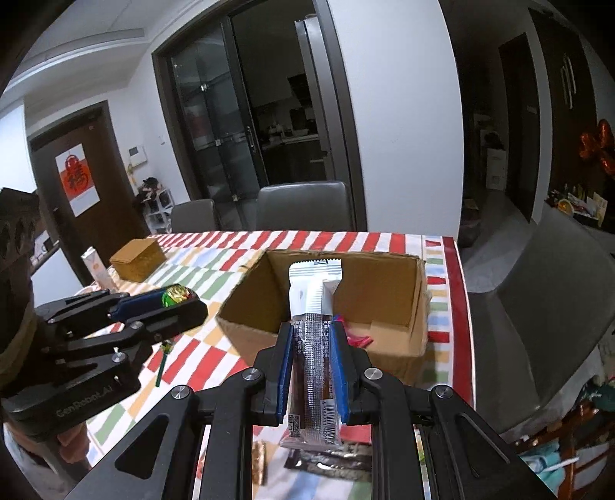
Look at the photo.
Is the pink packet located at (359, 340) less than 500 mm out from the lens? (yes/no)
Yes
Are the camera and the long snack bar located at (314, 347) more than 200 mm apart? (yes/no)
No
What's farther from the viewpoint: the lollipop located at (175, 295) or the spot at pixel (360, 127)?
The spot at pixel (360, 127)
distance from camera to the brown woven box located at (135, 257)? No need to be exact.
657 mm
